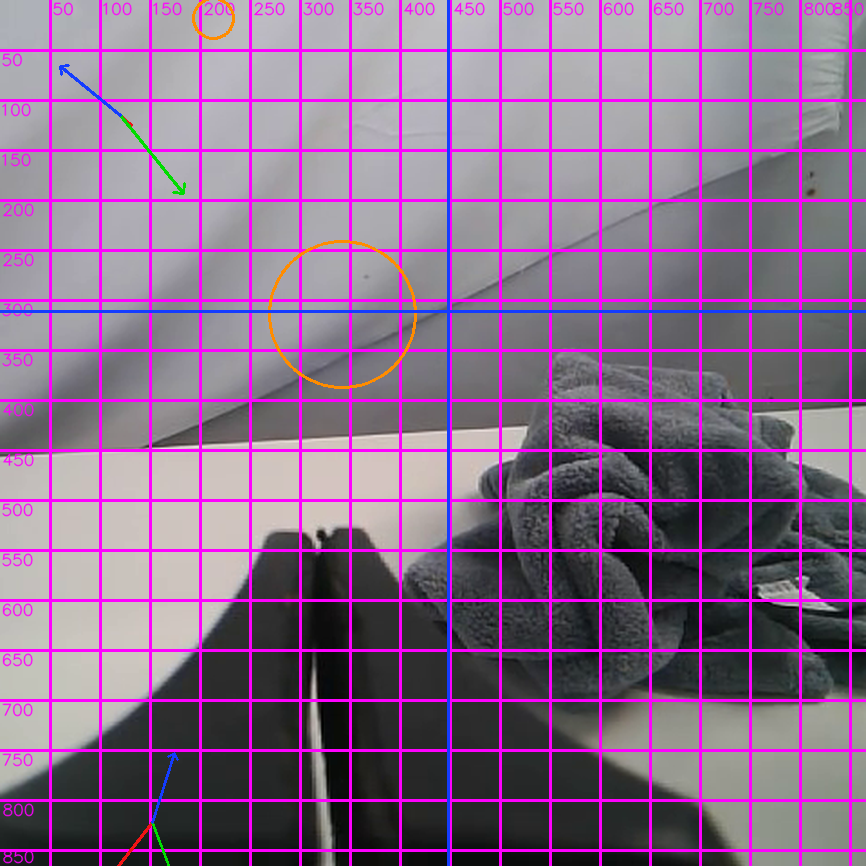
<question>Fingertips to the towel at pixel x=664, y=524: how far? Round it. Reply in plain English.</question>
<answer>About 9 inches.</answer>
